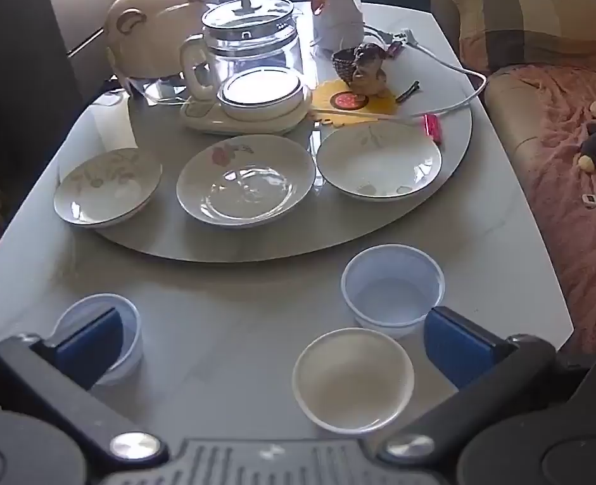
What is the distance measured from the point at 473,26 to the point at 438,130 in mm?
1257

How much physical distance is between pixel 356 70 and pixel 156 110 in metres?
0.406

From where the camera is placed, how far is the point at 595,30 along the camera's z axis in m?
1.581

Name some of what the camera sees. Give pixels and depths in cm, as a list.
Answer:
- white bowl [352, 378]: 46.9 cm

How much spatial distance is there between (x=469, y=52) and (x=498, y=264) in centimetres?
144.0

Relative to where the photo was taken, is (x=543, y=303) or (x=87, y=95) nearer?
(x=543, y=303)

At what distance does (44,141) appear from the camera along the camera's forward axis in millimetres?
1867

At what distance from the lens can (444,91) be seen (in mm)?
844

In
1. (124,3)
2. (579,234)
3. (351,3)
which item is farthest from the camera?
(579,234)

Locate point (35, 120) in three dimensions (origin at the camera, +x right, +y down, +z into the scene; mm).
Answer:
(-1151, -517, 1782)

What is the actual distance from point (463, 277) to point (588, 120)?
1.189m

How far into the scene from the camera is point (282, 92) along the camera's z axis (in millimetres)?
752

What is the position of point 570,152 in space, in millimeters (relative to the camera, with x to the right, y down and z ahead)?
(840, -256, 1246)

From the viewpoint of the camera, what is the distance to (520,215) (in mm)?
631

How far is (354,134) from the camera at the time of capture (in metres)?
0.719

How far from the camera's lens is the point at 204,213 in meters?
0.623

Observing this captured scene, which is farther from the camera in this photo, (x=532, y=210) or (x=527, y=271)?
(x=532, y=210)
